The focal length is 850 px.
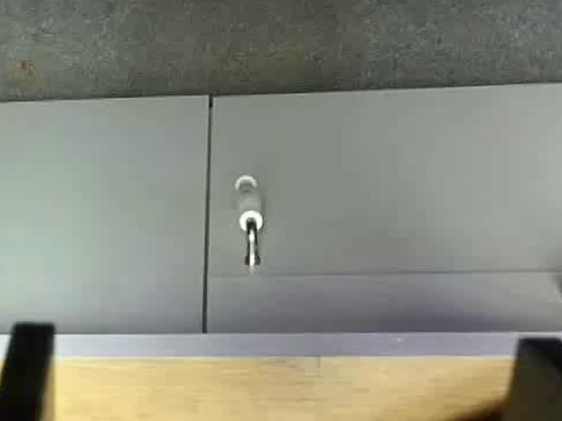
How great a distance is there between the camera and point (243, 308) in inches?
23.24

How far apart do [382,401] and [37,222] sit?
1.202 ft

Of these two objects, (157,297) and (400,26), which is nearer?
(157,297)

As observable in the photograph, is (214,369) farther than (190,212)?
No

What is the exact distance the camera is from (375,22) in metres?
1.38

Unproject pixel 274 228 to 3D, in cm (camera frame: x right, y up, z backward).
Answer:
(-0.7, -1.6, -73.5)

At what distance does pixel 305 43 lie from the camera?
1.38 m

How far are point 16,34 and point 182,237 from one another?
77.6 cm

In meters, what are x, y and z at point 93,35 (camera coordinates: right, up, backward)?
(-0.296, 0.278, -1.350)

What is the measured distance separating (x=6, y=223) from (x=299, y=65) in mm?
745

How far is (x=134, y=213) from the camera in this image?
30.14 inches

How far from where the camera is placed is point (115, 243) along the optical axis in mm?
697

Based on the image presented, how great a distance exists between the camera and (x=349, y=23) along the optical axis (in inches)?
54.23

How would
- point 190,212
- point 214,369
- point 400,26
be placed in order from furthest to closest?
point 400,26 → point 190,212 → point 214,369

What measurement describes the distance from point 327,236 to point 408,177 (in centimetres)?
17.6

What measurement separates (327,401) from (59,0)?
99.2cm

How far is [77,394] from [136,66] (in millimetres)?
933

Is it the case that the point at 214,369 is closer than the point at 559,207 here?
Yes

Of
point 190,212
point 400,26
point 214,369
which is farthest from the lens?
point 400,26

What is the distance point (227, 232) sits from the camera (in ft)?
2.37

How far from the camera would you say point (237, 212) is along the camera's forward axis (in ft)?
2.54

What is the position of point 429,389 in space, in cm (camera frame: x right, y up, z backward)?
(8.6, -10.6, -52.6)

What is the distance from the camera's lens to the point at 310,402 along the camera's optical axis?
524 mm
